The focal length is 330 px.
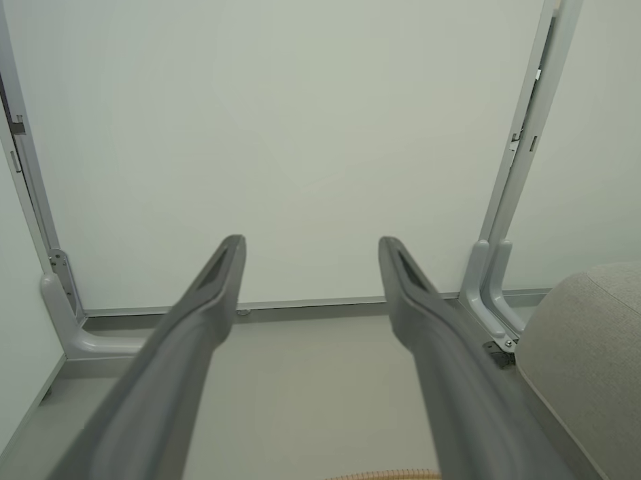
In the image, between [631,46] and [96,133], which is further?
[631,46]

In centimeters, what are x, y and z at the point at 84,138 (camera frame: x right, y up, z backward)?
(-42.3, 18.3, -56.1)

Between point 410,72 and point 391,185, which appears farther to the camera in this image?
point 391,185

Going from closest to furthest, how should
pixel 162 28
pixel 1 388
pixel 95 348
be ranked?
pixel 1 388 < pixel 162 28 < pixel 95 348

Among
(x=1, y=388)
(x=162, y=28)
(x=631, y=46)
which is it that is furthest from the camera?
(x=631, y=46)

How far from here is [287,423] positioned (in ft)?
2.049

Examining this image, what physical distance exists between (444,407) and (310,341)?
0.774 m

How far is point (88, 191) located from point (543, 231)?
41.39 inches

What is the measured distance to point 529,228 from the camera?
0.859 metres

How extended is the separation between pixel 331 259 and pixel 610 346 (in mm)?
501

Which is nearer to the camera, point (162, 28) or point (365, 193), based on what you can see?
point (162, 28)

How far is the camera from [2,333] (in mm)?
443

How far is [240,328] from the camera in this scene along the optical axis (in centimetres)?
82.3

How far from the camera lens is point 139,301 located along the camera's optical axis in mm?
735

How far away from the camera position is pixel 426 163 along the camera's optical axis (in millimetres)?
725

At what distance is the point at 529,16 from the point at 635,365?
24.65 inches

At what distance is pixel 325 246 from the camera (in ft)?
2.512

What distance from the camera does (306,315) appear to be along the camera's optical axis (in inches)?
34.93

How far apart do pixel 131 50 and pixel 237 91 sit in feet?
0.603

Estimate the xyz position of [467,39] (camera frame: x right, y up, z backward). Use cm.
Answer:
(28.0, 38.3, -62.6)

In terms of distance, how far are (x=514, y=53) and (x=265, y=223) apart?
60.9cm

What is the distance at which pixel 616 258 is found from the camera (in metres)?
0.966

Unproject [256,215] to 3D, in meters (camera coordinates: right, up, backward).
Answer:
(-0.134, 0.052, -0.697)
